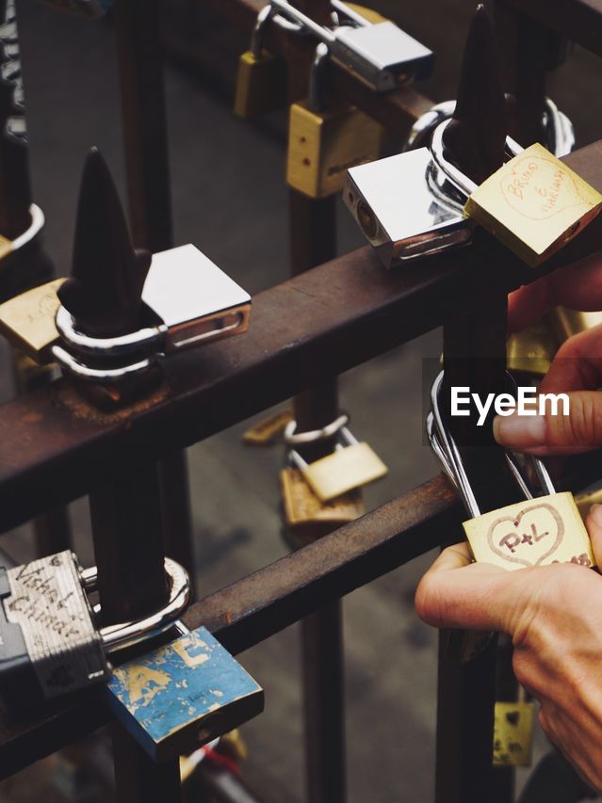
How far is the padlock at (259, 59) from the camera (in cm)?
101.8
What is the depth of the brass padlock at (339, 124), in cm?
99.3
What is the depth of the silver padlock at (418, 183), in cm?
81.8
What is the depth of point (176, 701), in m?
0.805
